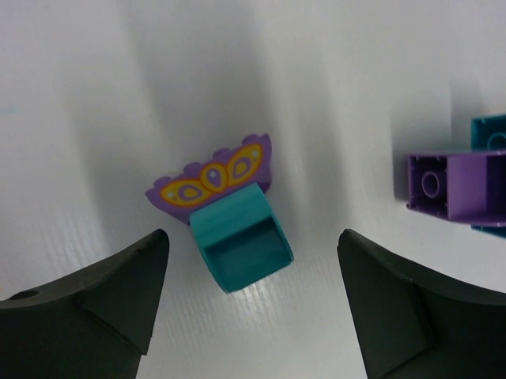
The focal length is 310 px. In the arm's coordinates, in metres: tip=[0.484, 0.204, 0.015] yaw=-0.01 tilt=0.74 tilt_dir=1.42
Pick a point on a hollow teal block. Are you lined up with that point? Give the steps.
Hollow teal block: pixel (238, 232)
Going straight down, the gripper lands at: (252, 240)
Offset right in the picture ≈ -0.008 m
Offset up in the picture ≈ 0.009 m
Picture right, in the arm's axes = (cos(yaw), sin(yaw)) = (cos(-0.01), sin(-0.01)) = (1.000, -0.010)
Picture up, in the arm's axes = (-sin(yaw), cos(yaw)) = (0.010, 1.000)
Move = offset right * picture right + offset up * picture up = -0.008 * (1.000, -0.010) + 0.009 * (0.010, 1.000) = (-0.008, 0.009) m
Goal = tip + move = (0.484, 0.204) + (-0.008, 0.009) = (0.476, 0.213) m
Length of the move = sqrt((-0.008)^2 + 0.009^2) = 0.012 m
Lined up (within 0.02 m)? 0.012 < 0.02, so yes
